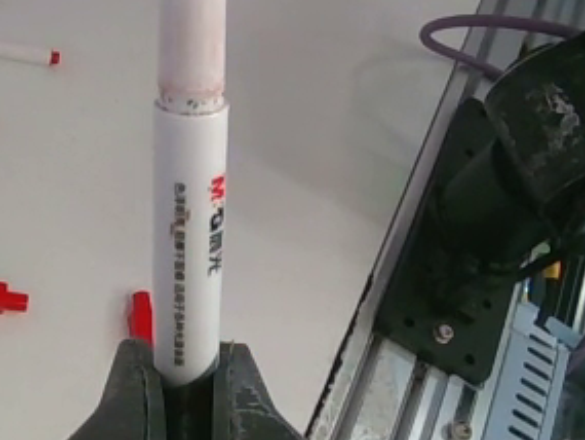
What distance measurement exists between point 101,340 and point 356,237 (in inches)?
6.61

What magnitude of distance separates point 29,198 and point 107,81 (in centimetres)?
9.3

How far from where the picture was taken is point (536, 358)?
1.588ft

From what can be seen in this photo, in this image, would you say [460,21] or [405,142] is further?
[460,21]

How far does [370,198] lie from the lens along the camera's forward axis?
49.5cm

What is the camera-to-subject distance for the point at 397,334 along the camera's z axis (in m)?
0.444

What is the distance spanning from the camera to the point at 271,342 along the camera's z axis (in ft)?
1.373

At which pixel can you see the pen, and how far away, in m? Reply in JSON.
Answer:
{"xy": [189, 179], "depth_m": 0.105}

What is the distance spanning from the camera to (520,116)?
0.403 m

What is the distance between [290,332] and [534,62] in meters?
0.180

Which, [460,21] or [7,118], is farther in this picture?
[460,21]

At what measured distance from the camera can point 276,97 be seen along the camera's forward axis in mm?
504

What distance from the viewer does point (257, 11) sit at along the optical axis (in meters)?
0.535

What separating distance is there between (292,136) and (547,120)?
15.5 centimetres

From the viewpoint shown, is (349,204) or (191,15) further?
(349,204)

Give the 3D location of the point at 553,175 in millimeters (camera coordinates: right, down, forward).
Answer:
(121, -20, 392)

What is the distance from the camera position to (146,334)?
0.384 m

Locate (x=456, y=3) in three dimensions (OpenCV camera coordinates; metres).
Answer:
(0.121, -0.162, 0.625)
